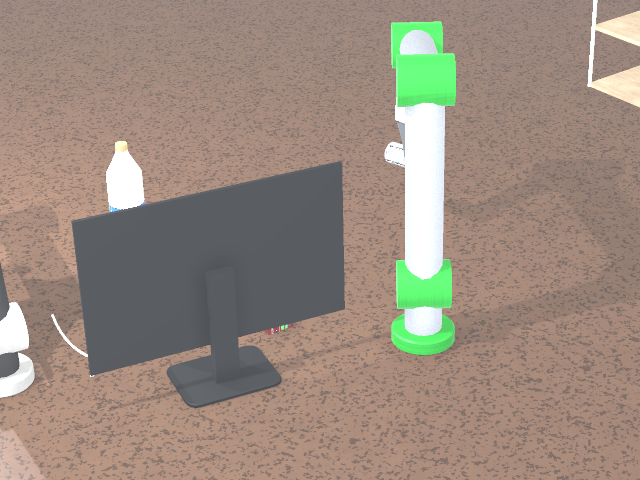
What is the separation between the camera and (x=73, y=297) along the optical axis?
349.4cm

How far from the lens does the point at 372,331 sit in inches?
131.04

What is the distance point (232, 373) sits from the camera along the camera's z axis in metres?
3.14

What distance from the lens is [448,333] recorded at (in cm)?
324.8

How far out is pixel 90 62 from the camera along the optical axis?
15.878 feet

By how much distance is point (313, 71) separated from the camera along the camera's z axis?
15.495ft

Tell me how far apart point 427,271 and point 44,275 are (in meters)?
1.01

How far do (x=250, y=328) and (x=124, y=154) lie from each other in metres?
0.64

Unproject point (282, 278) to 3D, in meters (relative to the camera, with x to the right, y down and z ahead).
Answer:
(-0.081, 0.083, 3.124)

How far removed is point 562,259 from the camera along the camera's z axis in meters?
3.60

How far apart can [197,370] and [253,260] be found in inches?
11.74

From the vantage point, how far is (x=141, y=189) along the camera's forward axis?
3.57m

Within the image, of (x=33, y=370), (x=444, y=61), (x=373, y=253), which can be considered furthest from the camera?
(x=373, y=253)

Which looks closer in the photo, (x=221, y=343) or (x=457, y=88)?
(x=221, y=343)

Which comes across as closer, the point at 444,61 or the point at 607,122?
the point at 444,61

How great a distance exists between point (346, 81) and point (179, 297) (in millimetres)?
1769

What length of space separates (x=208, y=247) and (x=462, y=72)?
6.223ft

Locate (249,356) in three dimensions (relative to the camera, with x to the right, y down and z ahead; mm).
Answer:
(-157, 260, 3231)

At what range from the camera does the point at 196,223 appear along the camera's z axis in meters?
2.97

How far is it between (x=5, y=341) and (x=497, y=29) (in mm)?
2507

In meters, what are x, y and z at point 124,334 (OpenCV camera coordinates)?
(-0.407, 0.197, 3.014)

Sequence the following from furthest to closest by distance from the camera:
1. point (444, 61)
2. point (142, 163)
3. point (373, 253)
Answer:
point (142, 163) → point (373, 253) → point (444, 61)

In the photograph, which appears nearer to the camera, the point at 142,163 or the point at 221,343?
the point at 221,343
